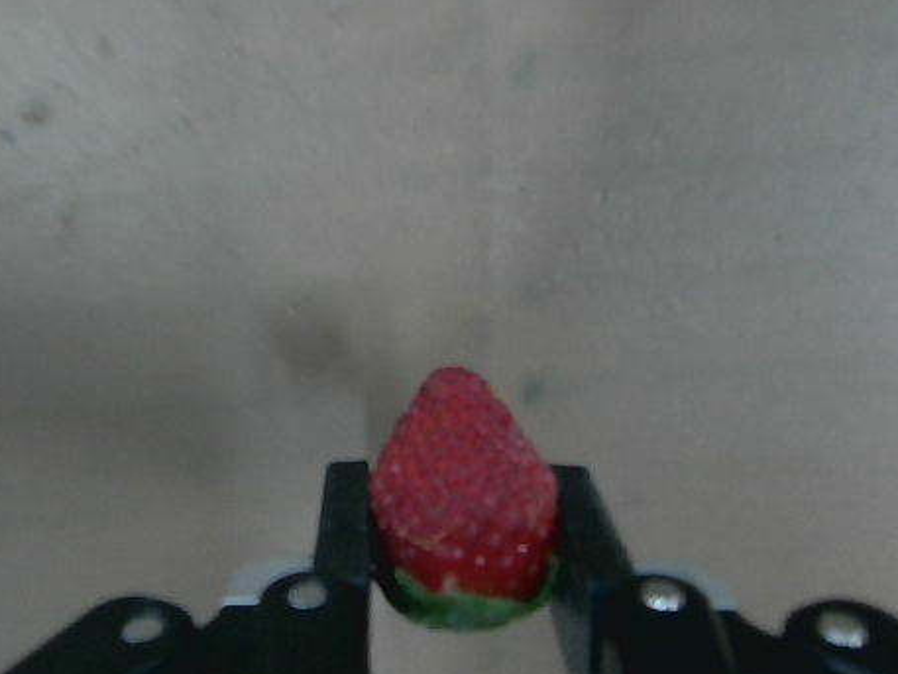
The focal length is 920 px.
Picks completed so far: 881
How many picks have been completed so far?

So far, 881 picks have been completed.

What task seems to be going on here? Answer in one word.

Grasping

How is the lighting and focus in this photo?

Dim and slightly blurry

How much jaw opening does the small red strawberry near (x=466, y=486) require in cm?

2.8

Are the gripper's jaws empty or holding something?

Holding something

